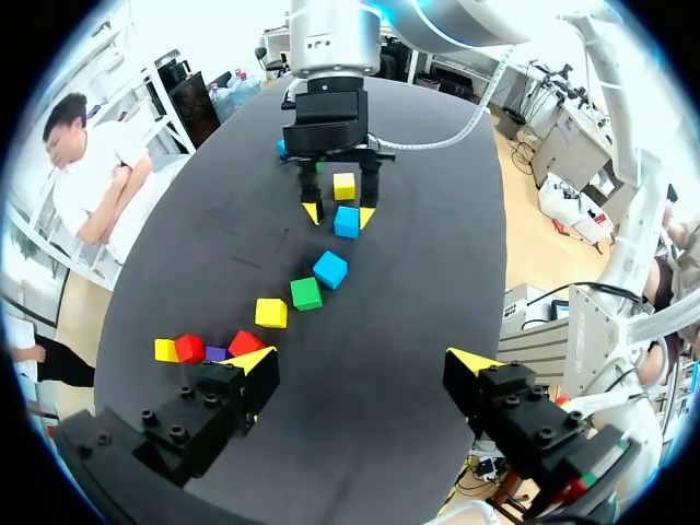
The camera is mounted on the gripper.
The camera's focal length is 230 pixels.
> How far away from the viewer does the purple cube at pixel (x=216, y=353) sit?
About 0.220 meters.
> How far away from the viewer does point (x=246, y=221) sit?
About 0.324 meters.
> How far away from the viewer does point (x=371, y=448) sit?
About 0.212 meters.
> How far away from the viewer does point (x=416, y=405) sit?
About 0.235 meters.
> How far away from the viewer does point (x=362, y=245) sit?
About 0.313 meters.
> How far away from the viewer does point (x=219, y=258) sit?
About 0.298 meters.
